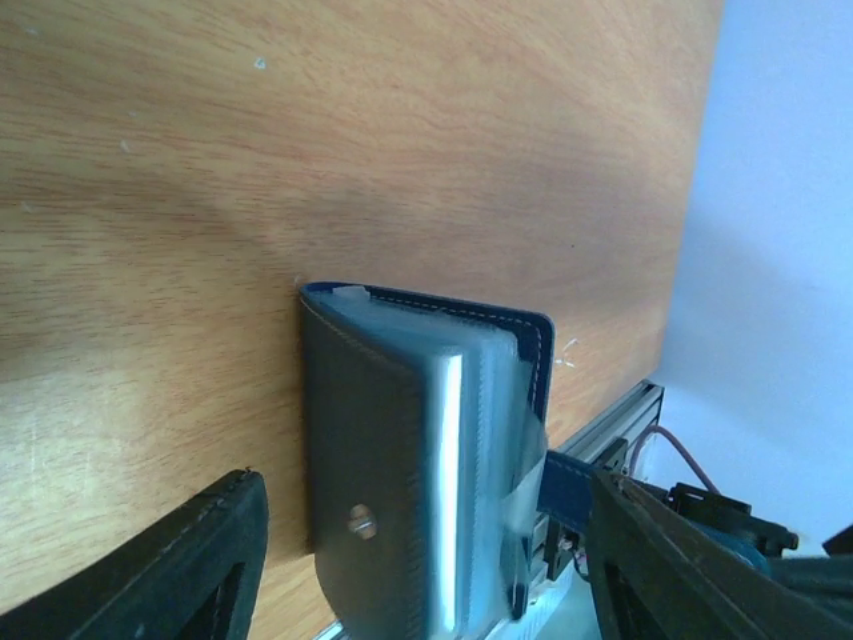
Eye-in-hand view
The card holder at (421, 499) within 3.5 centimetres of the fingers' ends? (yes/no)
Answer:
yes
